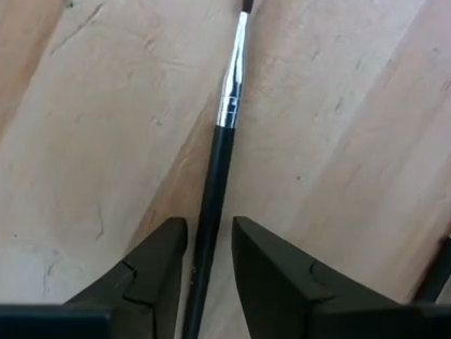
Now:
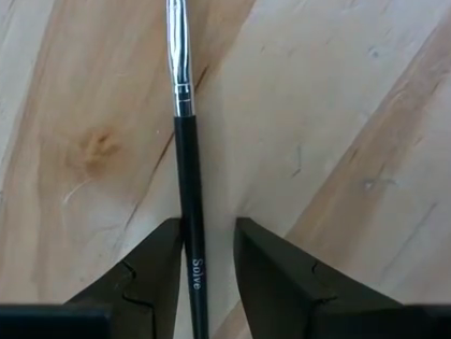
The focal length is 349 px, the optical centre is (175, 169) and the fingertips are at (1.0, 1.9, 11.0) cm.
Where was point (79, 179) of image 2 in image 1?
out of view
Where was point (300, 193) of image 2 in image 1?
[107, 253]
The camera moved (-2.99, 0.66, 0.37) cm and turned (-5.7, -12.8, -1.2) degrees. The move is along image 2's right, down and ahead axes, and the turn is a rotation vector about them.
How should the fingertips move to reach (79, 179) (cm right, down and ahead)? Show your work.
Same point in image 1: out of view, so can't triangulate
Depth by eye ≈ 9.1 cm
Right of the camera = (x − centre x) × depth / focal length = (79 − 175) × 9.1 / 349 = -2.5 cm
Down from the camera = (y − centre y) × depth / focal length = (179 − 169) × 9.1 / 349 = 0.3 cm
From the fingertips = (right, down, depth) − fingertips = (-2.5, 0.3, 9.1) − (1.0, 1.9, 11.0) = (-3.5, -1.6, -1.9) cm
Between the fingers? no
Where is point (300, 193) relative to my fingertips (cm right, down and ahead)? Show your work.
Same point in image 1: (107, 253)
Lens distortion: small
With the camera's turn undone = (107, 253) rotated by (5.7, 12.8, 1.2) degrees = (185, 215)
Disparity in x = 185 − 300 = -115 px
Pixels from centre = 185 − 175 = 10 px
Depth = (focal length × move right − pixels from centre × move ahead) / disparity = (349 × (-2.99) − 10 × 0.37) / (-115) = (-1043.51 − 3.7) / (-115) = -1047.21 / (-115) = 9.1 cm
Right of the camera = (x − centre x) × depth / focal length = (300 − 175) × 9.1 / 349 = 3.3 cm
Down from the camera = (y − centre y) × depth / focal length = (193 − 169) × 9.1 / 349 = 0.6 cm
From the fingertips = (right, down, depth) − fingertips = (3.3, 0.6, 9.1) − (1.0, 1.9, 11.0) = (2.3, -1.3, -1.9) cm
Between the fingers? no
